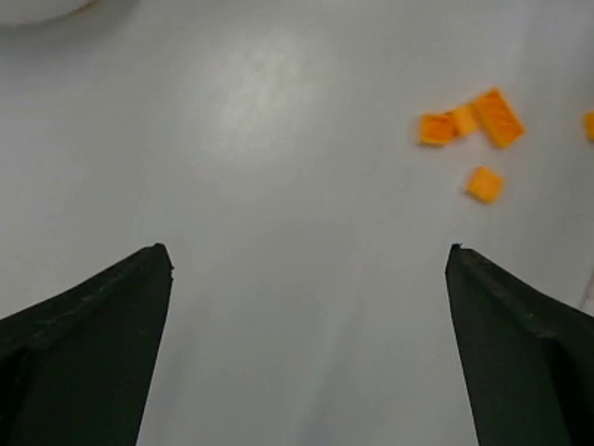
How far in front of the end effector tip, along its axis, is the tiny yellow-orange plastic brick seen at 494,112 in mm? 158 millimeters ahead.
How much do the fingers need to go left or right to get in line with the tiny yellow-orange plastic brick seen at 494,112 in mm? 99 millimeters to the right to line up with the tiny yellow-orange plastic brick seen at 494,112.
